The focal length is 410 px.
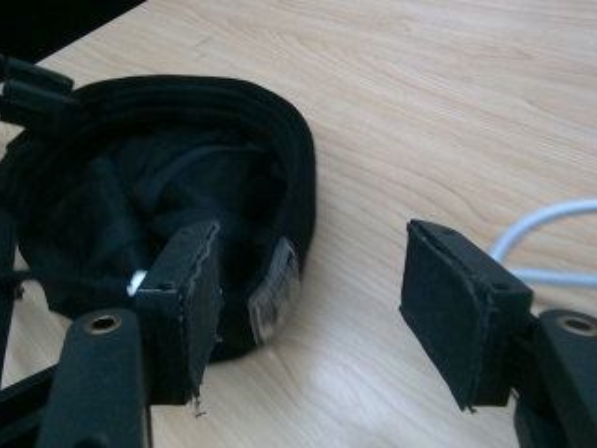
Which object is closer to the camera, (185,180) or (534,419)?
(534,419)

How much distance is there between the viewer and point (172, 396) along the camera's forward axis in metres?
0.072

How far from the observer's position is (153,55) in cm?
38.7

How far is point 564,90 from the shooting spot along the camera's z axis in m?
0.276

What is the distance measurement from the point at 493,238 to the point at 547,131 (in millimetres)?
93

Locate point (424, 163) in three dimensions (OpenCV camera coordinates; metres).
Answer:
(0.076, -0.037, 0.251)

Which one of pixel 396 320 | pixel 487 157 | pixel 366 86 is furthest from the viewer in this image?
pixel 366 86

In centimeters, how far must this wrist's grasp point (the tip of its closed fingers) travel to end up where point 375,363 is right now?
9.2

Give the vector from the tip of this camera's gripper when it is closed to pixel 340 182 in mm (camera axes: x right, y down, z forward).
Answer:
(22, -32, 138)

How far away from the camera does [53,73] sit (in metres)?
0.262

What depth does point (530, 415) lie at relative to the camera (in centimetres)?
6.7

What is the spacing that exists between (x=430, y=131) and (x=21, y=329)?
0.880 feet

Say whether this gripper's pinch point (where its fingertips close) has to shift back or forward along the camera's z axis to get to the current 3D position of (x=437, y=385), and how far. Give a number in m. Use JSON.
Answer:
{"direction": "forward", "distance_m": 0.058}

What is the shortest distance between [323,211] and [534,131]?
14.1cm

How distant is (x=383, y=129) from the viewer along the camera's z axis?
0.275 metres

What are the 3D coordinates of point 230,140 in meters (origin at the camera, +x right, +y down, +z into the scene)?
(-0.045, -0.055, 0.265)

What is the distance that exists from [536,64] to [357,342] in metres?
0.248

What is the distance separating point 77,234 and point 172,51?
242 millimetres

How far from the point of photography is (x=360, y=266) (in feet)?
0.694

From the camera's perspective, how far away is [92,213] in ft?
0.693

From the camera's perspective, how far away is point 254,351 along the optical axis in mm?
189

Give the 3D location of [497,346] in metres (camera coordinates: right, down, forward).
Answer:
(0.034, 0.021, 0.072)

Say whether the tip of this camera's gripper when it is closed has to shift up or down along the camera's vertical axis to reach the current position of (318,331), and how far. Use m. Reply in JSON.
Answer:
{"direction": "down", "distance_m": 0.044}

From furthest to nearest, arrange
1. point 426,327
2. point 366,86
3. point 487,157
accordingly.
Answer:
point 366,86 → point 487,157 → point 426,327

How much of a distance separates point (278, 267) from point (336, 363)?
0.206 ft

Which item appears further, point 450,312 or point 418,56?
point 418,56
